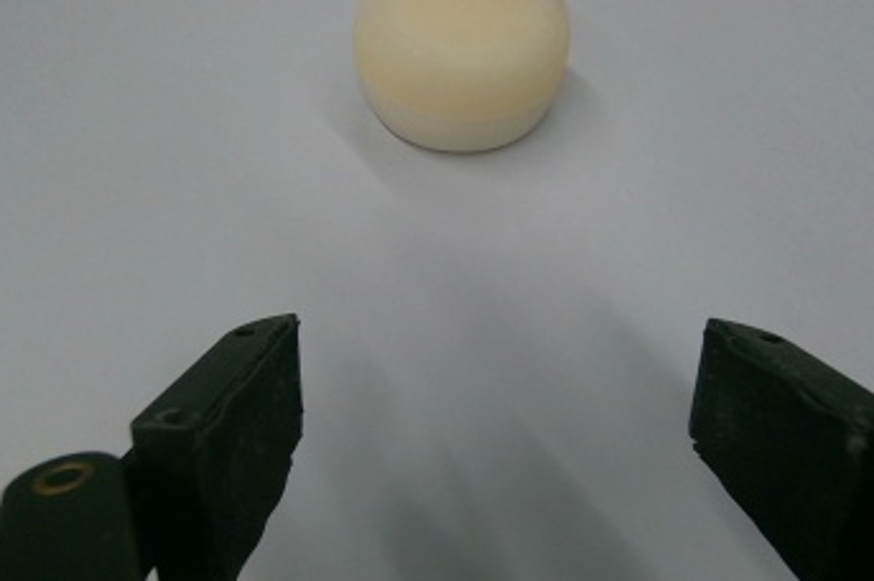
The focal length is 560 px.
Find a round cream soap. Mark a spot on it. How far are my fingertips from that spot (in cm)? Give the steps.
Where the fingertips would meet: at (486, 337), depth ≈ 11.2 cm
Round cream soap: at (459, 57), depth ≈ 15.1 cm
Forward = object depth - fingertip depth = 15.1 - 11.2 = 3.9 cm
Right of the fingertips ≈ -0.4 cm
Down from the fingertips ≈ -7.4 cm
Total distance = √(forward² + right² + down²) = √(3.9² + (-0.4)² + (-7.4)²) = 8.4 cm
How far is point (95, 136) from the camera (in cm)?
17.3
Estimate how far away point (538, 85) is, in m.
0.160
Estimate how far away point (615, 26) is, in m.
0.210
